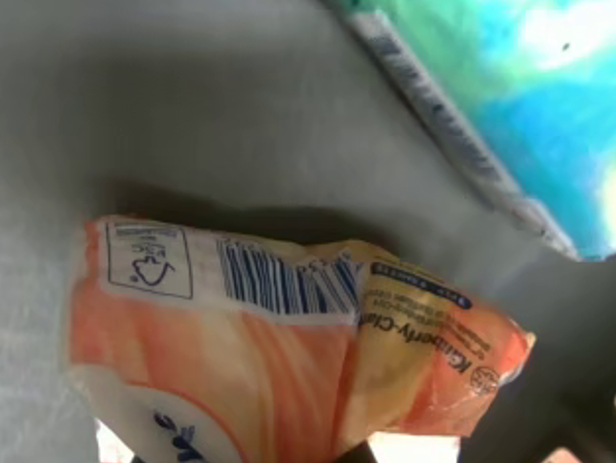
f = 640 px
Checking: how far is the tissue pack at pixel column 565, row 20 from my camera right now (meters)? 0.070
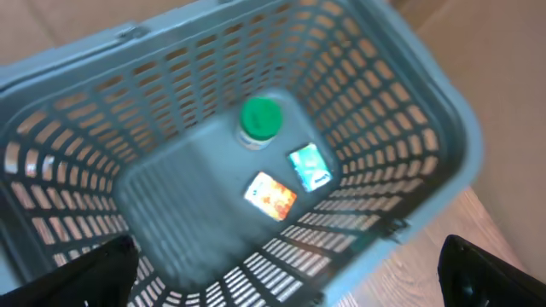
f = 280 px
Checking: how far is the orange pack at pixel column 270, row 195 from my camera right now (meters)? 0.460
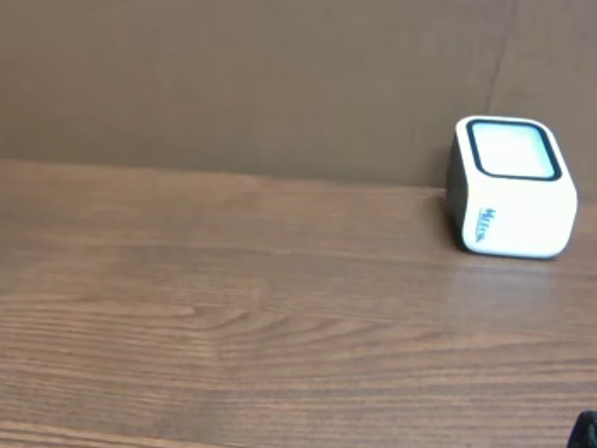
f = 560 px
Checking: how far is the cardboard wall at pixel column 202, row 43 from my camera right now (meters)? 0.579
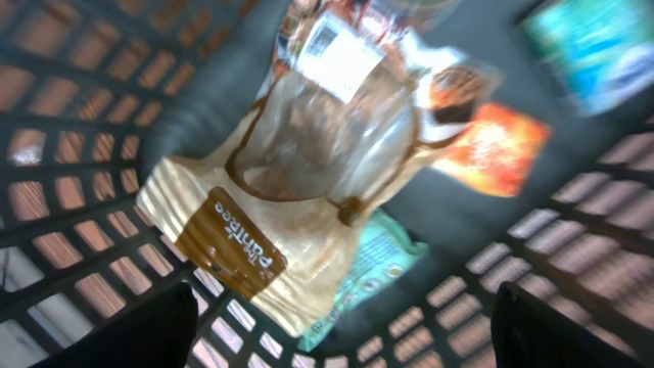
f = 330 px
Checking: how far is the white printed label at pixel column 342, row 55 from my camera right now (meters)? 0.207
